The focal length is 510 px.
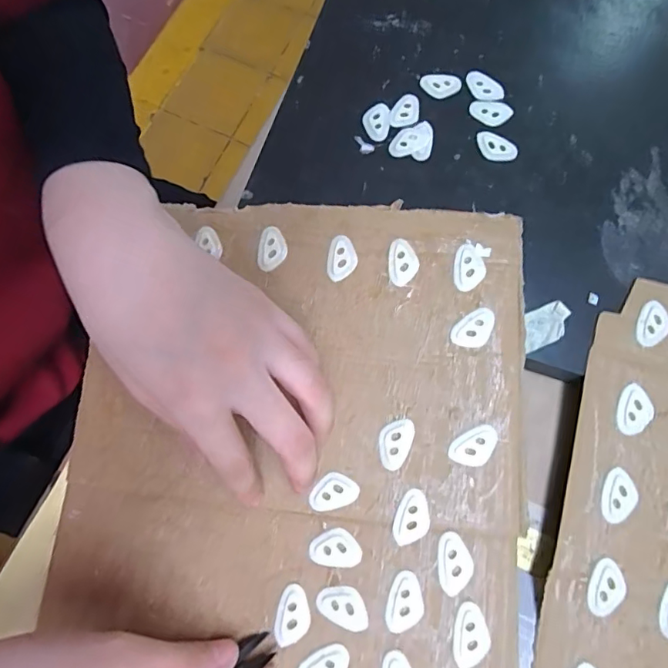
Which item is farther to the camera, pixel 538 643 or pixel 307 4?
pixel 307 4

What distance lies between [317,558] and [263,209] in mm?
188

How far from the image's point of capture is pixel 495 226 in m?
0.281

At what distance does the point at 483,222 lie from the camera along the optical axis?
0.282 metres

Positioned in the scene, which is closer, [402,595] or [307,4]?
[402,595]

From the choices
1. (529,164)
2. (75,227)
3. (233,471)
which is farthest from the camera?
(529,164)

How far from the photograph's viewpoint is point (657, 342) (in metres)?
0.286

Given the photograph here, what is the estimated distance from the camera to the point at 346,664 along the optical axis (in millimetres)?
267

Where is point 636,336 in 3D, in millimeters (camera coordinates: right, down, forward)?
(170, -1, 288)

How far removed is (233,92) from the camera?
1.107 meters

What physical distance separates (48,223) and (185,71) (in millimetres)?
1074

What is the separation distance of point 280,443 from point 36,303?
18.2 centimetres

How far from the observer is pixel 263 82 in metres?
1.108

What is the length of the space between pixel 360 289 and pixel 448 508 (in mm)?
120

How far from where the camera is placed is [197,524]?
0.289m

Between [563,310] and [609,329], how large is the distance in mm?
27

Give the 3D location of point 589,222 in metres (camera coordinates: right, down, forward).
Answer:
(0.154, -0.068, 0.299)

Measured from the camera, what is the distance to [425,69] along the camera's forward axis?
0.318 meters

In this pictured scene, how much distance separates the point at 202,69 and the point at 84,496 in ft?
3.574

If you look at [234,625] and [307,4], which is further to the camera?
[307,4]

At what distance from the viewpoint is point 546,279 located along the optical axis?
0.968 feet

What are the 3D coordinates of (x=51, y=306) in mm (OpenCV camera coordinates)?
(-176, -20, 324)

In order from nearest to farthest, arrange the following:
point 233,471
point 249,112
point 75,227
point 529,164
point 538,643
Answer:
point 75,227 < point 233,471 < point 538,643 < point 529,164 < point 249,112
